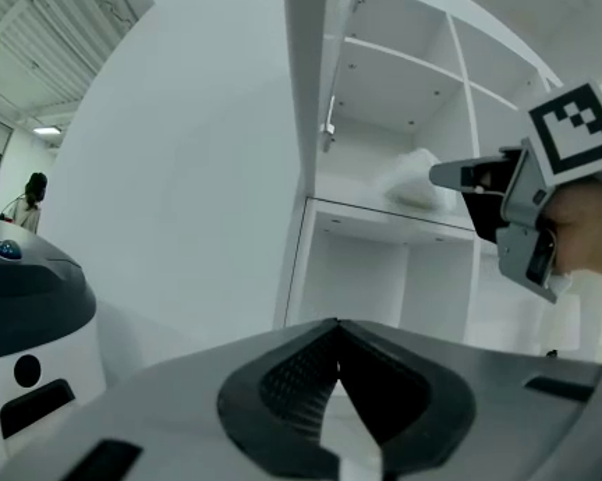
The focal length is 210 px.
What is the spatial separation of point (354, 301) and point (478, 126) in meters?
0.56

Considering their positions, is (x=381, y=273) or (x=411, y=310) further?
(x=381, y=273)

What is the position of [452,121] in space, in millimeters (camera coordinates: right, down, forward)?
(316, -249, 330)

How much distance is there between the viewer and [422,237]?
0.33m

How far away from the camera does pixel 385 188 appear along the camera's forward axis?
25.4 cm

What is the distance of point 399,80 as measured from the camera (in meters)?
0.34

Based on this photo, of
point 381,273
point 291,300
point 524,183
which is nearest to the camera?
point 524,183

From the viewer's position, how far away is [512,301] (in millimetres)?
493

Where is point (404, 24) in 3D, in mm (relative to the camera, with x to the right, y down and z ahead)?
(286, -643, 382)

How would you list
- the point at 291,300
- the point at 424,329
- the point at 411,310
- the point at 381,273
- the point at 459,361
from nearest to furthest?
the point at 459,361 → the point at 291,300 → the point at 424,329 → the point at 411,310 → the point at 381,273

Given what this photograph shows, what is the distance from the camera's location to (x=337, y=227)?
1.284 ft

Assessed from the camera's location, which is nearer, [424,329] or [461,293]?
[461,293]

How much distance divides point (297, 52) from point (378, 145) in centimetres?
53.7

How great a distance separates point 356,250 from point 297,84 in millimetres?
449

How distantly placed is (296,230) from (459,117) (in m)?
0.40

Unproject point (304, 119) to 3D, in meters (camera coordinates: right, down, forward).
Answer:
(0.000, -0.069, 0.108)

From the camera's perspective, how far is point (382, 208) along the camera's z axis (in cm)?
26.5

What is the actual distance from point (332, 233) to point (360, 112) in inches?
13.30

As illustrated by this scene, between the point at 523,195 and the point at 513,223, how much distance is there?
1.43 inches

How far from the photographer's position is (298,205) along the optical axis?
0.884 ft

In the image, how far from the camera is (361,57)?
313 mm

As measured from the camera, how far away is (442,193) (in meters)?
0.23

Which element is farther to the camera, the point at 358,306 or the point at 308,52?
the point at 358,306
